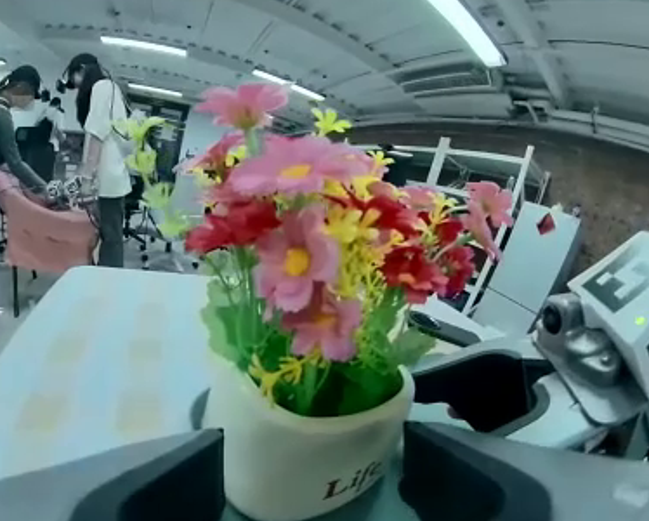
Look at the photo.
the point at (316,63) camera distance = 147.6in.
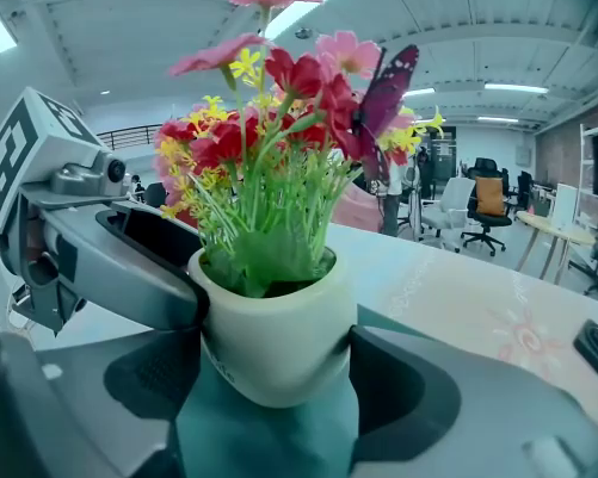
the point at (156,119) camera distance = 199.0in.
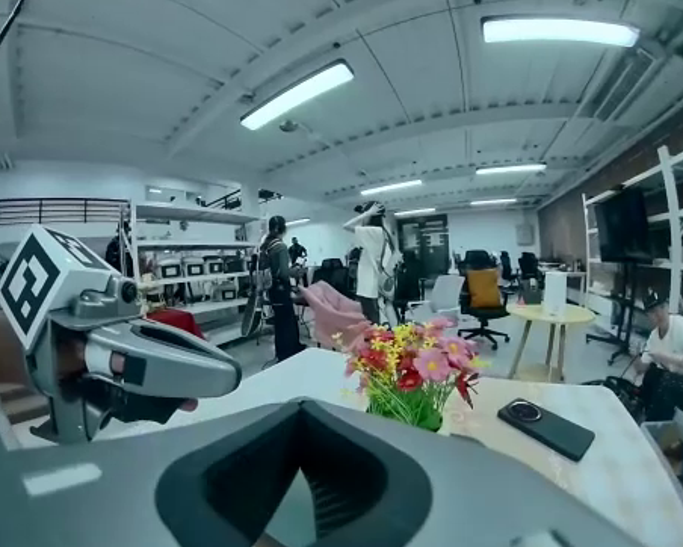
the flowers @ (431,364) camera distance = 8.1in.
